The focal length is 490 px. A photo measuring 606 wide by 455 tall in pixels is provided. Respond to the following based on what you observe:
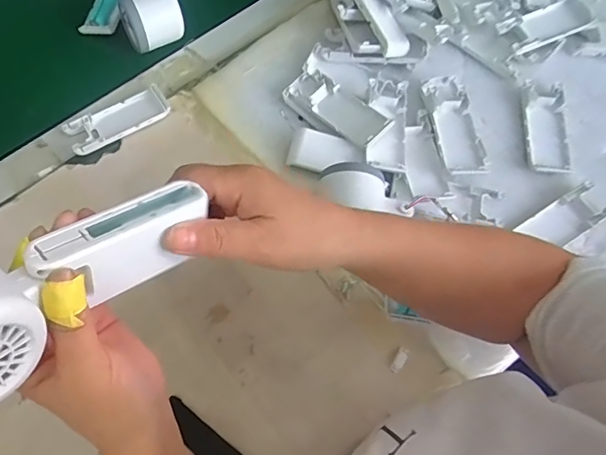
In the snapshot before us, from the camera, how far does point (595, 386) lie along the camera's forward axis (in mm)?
280

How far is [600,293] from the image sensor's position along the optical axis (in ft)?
1.077

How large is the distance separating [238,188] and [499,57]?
40.2cm

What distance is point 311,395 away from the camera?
1.372 ft

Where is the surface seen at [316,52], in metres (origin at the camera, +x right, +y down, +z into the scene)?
(0.010, -0.184, 0.527)

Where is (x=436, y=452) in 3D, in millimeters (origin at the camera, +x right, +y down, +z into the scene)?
(72, 126, 286)

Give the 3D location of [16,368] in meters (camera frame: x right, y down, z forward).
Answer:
(-0.127, 0.063, 0.196)

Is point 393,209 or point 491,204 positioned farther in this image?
point 491,204

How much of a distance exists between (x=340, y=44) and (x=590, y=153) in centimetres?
27.4

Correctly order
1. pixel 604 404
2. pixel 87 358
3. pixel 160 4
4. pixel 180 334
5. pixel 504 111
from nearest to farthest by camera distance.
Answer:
1. pixel 87 358
2. pixel 604 404
3. pixel 180 334
4. pixel 160 4
5. pixel 504 111

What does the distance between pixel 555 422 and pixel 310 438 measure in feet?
0.671

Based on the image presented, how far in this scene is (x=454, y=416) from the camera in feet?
0.976

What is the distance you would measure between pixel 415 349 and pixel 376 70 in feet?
0.942

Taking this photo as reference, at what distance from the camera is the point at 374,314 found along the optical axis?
0.457m

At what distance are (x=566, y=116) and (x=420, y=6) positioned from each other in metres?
0.187

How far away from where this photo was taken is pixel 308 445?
406 mm

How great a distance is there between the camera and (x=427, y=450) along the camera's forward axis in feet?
0.951

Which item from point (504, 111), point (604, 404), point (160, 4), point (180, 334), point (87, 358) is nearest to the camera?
point (87, 358)

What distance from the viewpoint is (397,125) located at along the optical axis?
0.499 metres

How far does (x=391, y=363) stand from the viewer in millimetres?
447

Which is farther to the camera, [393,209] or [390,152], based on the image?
[390,152]

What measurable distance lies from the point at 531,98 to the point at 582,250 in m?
0.163
